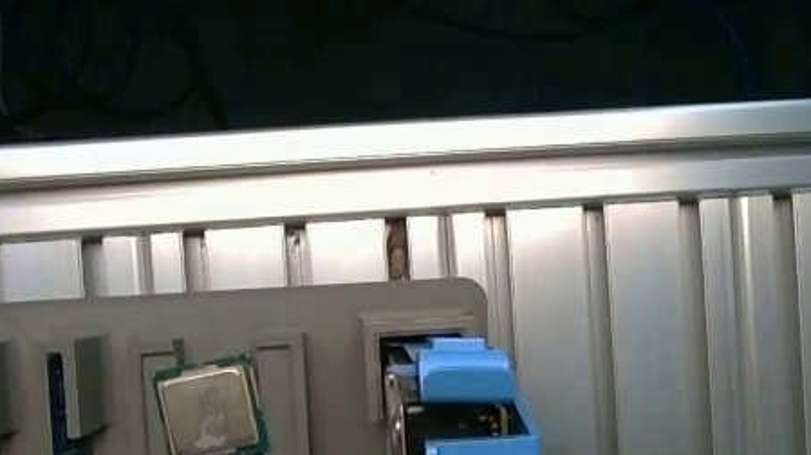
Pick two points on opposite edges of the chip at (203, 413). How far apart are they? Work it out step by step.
True span ≈ 3.6 cm
Endpoints: (163, 422), (259, 403)
Span in the image = √((259 − 163)² + (422 − 403)²) = 98 px
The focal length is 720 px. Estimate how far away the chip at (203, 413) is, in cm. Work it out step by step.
Distance from the camera = focal length × true span / span in the image = 720 × 3.6 / 98 = 26.4 cm
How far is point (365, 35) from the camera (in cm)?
107.4
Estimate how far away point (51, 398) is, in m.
0.245
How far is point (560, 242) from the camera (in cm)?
28.8
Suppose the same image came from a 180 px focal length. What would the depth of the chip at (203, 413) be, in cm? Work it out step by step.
Distance from the camera = focal length × true span / span in the image = 180 × 3.6 / 98 = 6.6 cm
